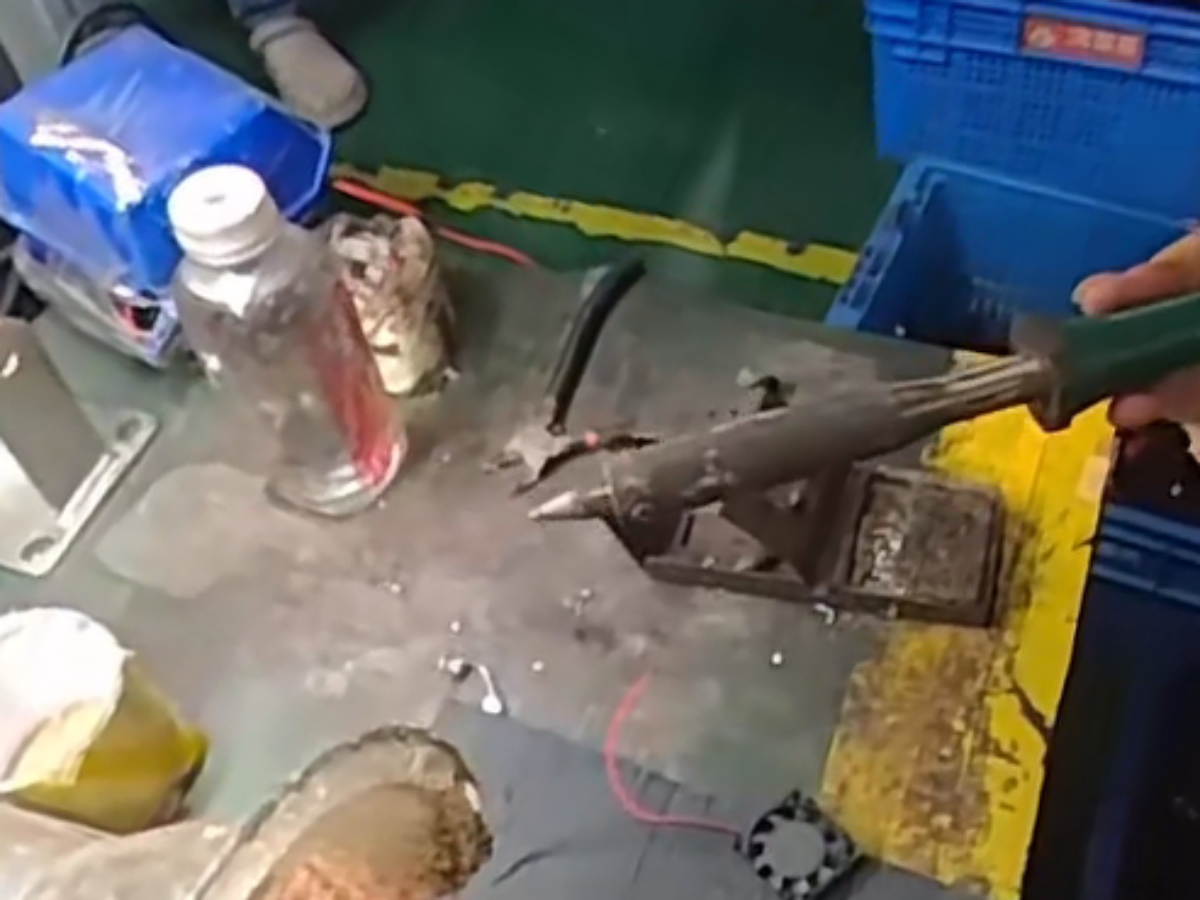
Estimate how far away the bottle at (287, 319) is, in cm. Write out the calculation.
Edge pixels: (207, 166), (349, 514)
Actual size ≈ 17.4 cm
Size in the image = √((349 - 207)² + (514 - 166)²) = 376 px
Focal length ≈ 1410 px
Distance = focal length × actual size / size in the image = 1410 × 17.4 / 376 = 65.2 cm
